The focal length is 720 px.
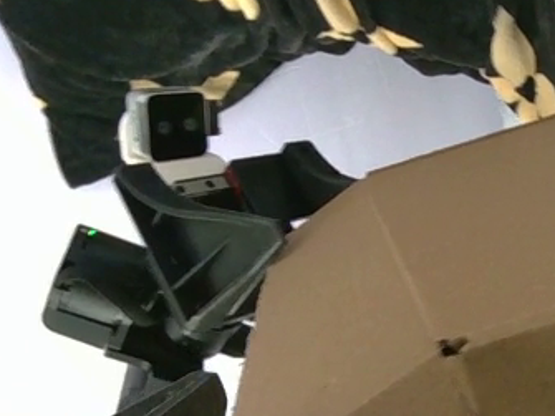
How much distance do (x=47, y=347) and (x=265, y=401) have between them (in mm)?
835

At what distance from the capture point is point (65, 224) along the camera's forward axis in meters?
0.923

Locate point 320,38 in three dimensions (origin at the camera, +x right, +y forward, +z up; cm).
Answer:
(4.6, 73.1, 16.4)

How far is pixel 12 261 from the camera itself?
3.091 feet

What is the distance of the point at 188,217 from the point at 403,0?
0.307 meters

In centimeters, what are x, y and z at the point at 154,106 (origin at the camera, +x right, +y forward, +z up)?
(-6.9, 45.9, 5.8)

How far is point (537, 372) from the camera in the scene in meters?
0.134

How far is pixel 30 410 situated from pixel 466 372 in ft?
3.076

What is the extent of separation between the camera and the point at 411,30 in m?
0.625

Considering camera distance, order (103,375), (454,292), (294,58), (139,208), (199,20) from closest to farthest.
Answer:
(454,292) < (139,208) < (199,20) < (294,58) < (103,375)

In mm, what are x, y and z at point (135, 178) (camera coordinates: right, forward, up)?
(-73, 414, 15)

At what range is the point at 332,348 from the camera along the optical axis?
0.183 metres

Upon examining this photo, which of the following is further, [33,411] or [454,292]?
[33,411]

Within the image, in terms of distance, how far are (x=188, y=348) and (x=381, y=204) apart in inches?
10.37

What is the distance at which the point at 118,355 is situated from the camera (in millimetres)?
507

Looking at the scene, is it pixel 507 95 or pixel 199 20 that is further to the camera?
pixel 199 20

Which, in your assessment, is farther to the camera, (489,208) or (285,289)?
(285,289)

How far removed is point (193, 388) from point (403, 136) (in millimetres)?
770

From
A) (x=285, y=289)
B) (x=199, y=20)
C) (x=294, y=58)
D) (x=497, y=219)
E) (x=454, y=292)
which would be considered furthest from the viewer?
(x=294, y=58)

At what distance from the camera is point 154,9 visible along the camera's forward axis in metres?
0.720

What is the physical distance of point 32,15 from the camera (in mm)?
748

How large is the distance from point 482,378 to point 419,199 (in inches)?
5.65

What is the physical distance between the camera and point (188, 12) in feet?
2.347
